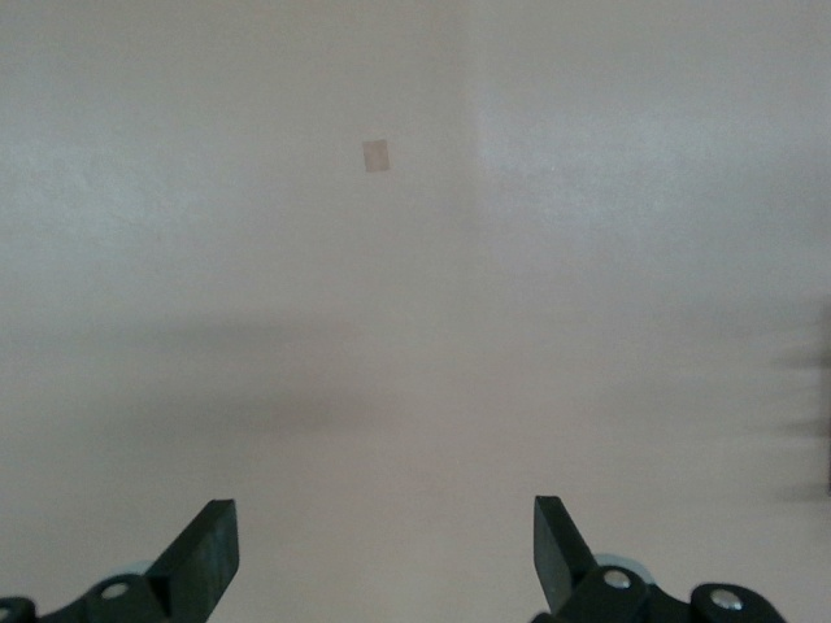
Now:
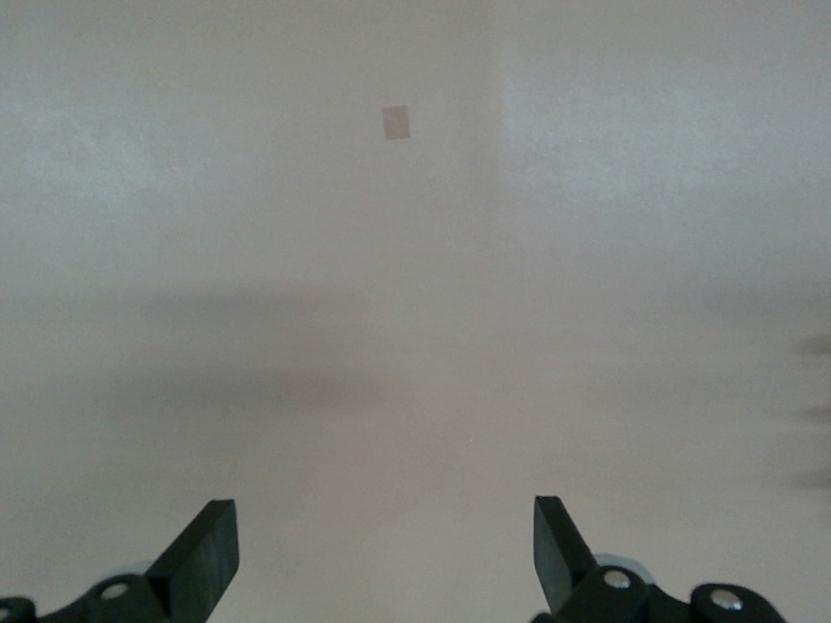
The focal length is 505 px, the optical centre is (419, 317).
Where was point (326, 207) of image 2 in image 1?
[310, 237]
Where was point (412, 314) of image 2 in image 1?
[396, 340]
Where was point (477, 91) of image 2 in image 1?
[452, 124]
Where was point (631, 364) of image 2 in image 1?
[612, 383]
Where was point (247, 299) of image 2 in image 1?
[234, 328]
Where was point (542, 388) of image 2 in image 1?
[525, 409]
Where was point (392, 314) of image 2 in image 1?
[377, 340]
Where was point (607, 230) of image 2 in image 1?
[582, 253]
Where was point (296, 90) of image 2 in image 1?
[280, 127]
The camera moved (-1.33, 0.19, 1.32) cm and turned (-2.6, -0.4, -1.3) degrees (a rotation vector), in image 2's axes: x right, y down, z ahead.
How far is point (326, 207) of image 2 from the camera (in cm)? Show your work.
Match in image 1: (310, 237)
Lens distortion: small
Corrected for the turn = (310, 237) rotated by (2.6, 0.4, 1.3) degrees = (315, 211)
Parallax in x = 315 - 326 = -11 px
Pixels from centre = 315 - 419 = -104 px
Depth = (focal length × move right - pixels from centre × move ahead) / parallax = (505 × (-1.33) - (-104) × 1.32) / (-11) = (-671.65 - (-137.28)) / (-11) = -534.37 / (-11) = 48.6 cm
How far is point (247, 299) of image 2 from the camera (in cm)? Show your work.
Match in image 1: (234, 328)
Lens distortion: small
Corrected for the turn = (234, 328) rotated by (2.6, 0.4, 1.3) degrees = (238, 301)
Parallax in x = 238 - 247 = -9 px, too small to triangulate
Depth ≈ 51.4 cm
